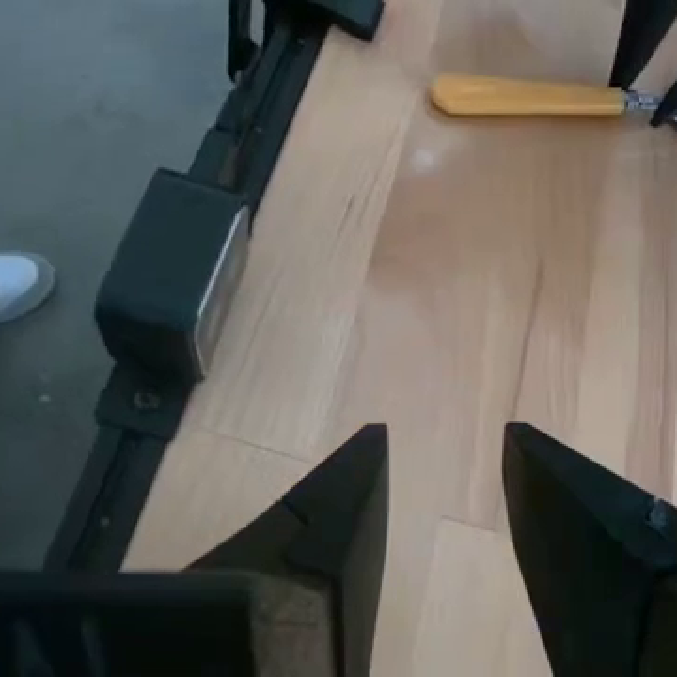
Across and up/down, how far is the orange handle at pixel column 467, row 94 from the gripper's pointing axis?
0.9 inches to the right / 2.4 inches up

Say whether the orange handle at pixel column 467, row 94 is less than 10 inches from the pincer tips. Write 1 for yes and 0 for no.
1

